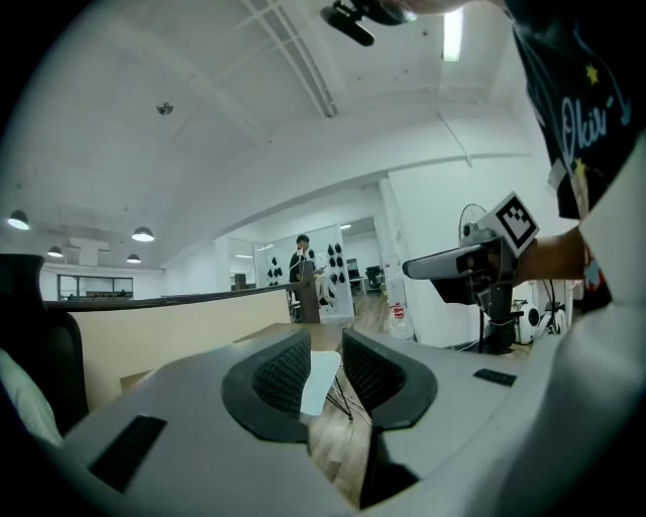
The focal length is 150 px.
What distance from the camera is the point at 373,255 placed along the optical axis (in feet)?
12.913

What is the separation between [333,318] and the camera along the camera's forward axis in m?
3.565

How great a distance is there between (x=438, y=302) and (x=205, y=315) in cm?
196.5

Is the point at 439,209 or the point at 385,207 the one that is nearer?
the point at 439,209

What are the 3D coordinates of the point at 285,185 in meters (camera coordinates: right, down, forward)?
(-0.590, -1.032, 2.048)

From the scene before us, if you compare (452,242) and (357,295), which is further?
(357,295)

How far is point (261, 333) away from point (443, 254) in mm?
1013

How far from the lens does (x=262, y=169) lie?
224.9 cm

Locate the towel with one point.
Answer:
[320,382]

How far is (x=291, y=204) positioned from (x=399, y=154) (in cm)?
157.2

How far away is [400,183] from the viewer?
1.571 m

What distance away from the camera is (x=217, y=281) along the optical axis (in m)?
2.916

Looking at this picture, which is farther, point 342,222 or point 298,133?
point 342,222

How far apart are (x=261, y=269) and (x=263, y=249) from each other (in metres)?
0.608

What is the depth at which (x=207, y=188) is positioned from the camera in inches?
111.68

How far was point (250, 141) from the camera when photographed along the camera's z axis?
7.143 feet

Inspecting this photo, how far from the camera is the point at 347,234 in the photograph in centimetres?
411.4

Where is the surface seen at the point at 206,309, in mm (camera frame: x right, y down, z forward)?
(-612, 272, 639)
